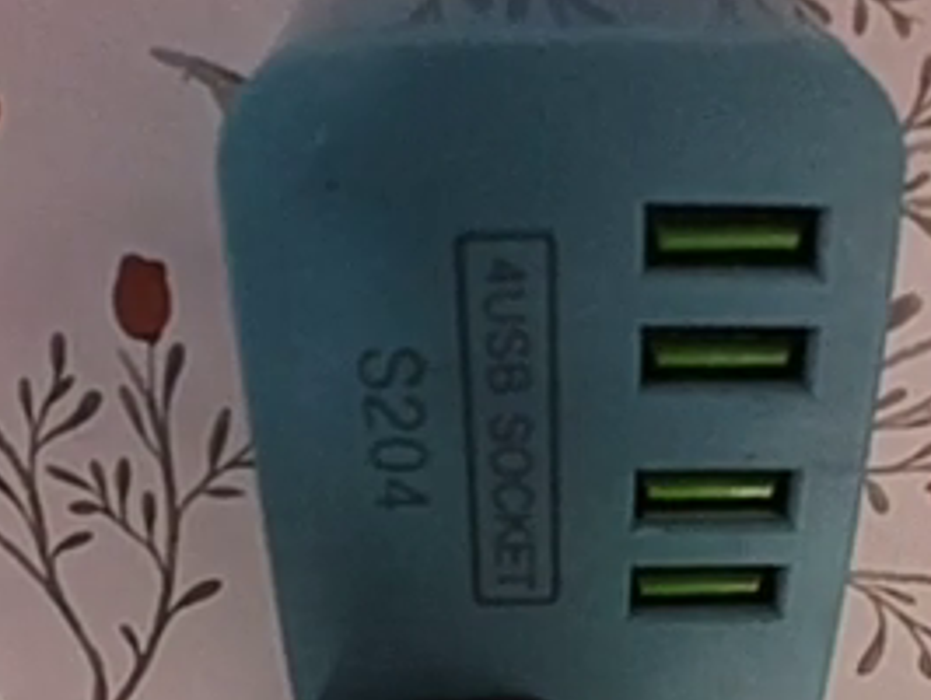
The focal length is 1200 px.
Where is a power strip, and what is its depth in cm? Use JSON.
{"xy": [561, 215], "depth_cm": 8.0}
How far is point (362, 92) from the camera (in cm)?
7.6
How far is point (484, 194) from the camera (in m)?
0.079
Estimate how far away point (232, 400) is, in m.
0.125
